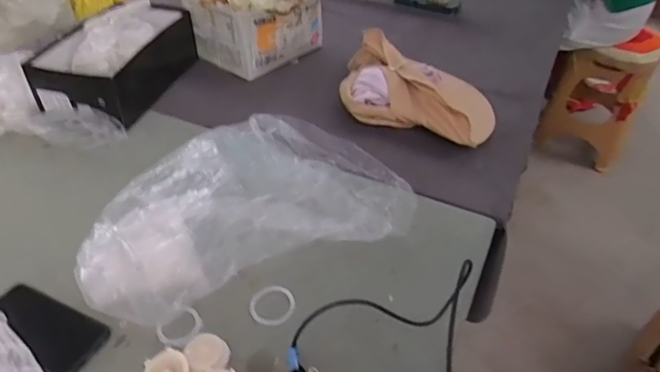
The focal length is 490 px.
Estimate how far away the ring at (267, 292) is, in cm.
64.3
